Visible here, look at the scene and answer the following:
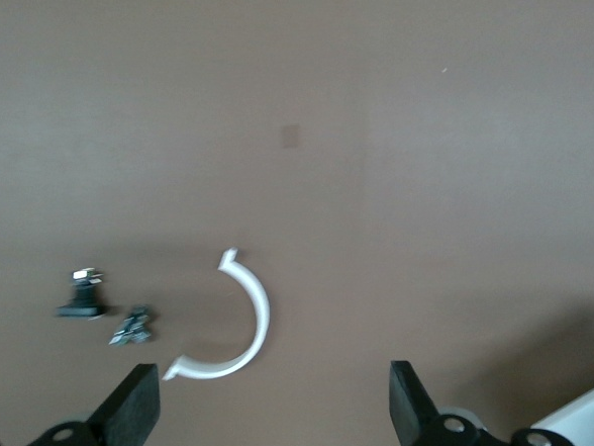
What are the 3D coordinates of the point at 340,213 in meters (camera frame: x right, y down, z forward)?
(0.058, -0.012, 0.517)

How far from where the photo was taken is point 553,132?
500 millimetres

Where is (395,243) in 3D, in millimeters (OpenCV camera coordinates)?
(131, 27, 519)

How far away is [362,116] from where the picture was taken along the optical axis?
19.83 inches

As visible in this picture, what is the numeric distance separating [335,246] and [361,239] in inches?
1.37

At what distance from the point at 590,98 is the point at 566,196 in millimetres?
128

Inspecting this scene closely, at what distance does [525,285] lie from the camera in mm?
520

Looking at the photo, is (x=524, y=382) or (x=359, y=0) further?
(x=524, y=382)

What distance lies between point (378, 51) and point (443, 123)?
0.412 ft

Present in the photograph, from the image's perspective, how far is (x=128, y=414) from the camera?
0.406 ft

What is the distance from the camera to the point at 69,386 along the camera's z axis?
0.548 metres

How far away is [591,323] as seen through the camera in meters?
0.523

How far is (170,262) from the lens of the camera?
0.528 metres

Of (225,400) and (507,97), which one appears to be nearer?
(507,97)

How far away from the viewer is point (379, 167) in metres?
0.510

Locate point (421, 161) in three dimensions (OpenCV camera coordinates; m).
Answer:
(0.163, -0.080, 0.508)

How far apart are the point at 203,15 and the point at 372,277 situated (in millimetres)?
403

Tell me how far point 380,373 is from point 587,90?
0.459m

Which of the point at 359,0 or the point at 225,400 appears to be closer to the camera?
the point at 359,0

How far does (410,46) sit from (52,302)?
58.8 centimetres

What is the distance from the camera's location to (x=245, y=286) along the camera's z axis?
20.84 inches
